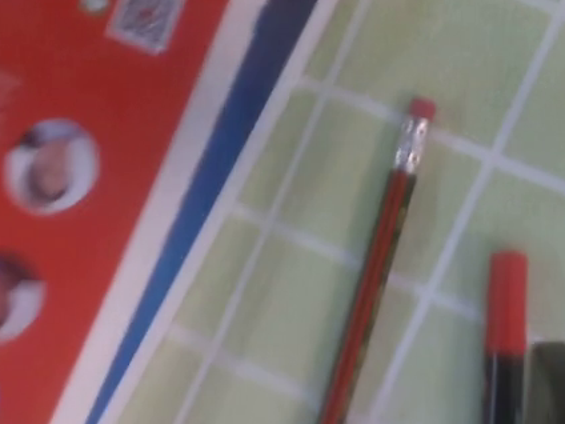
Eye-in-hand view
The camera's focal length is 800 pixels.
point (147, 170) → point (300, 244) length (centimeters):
4.6
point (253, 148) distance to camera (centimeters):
22.2
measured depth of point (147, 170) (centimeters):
20.6
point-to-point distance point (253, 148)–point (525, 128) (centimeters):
7.2
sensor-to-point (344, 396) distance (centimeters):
21.2
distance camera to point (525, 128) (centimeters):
20.6
